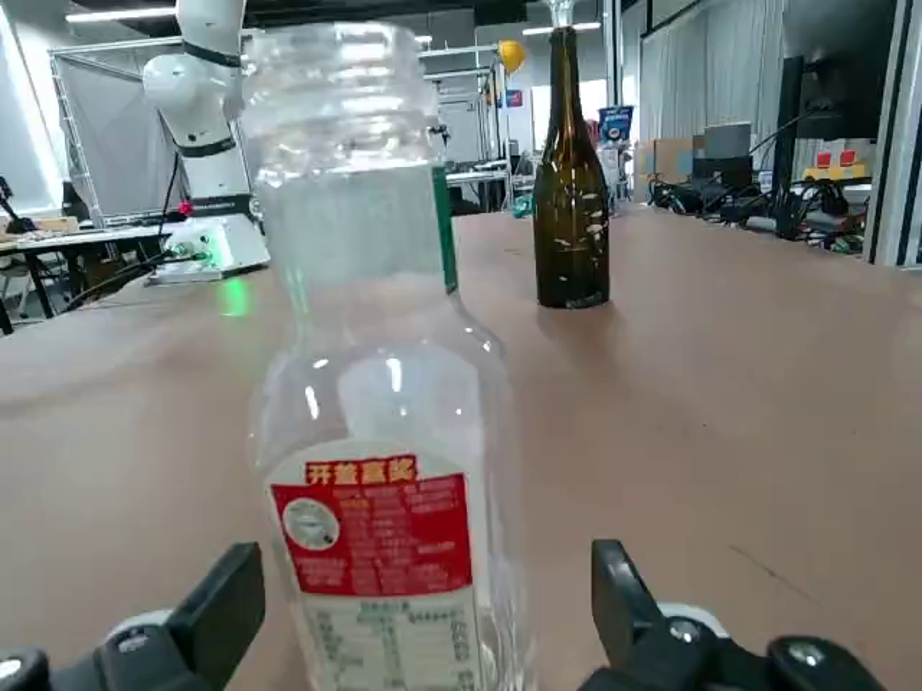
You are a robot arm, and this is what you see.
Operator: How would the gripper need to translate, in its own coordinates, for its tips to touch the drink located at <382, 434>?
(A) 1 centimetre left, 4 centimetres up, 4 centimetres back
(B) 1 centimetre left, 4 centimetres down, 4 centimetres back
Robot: (A)
